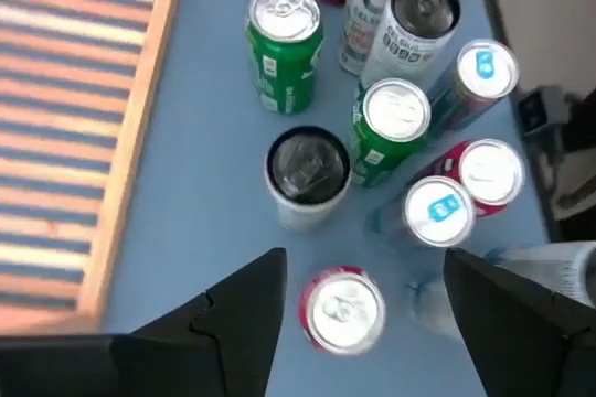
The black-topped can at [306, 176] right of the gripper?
no

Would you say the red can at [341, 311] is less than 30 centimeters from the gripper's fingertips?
yes

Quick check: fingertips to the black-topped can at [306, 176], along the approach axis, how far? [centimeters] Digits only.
12.6

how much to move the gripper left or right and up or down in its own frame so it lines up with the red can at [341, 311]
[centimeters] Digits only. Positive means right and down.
-0.5, 9.7

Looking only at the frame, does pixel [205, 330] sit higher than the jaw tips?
no

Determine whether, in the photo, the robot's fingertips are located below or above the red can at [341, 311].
above

